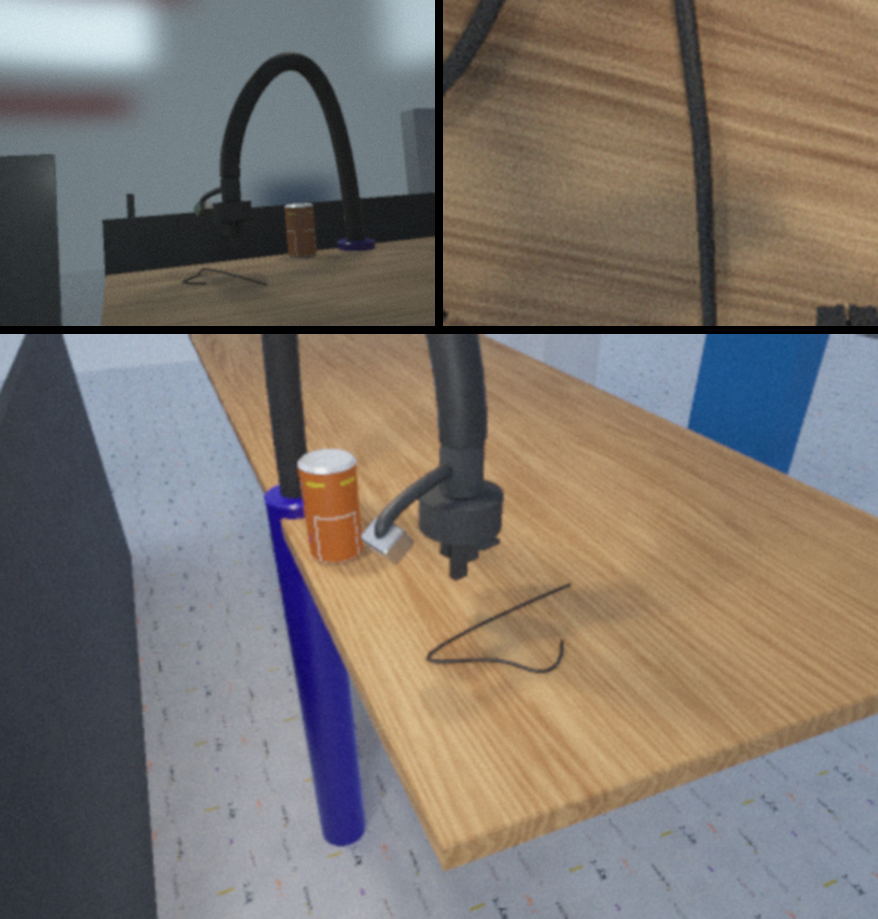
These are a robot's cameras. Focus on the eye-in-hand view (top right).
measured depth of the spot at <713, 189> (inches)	5.9
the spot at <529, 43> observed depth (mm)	134
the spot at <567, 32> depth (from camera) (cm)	13.2
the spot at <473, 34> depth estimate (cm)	13.0
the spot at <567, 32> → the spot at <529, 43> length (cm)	0.8
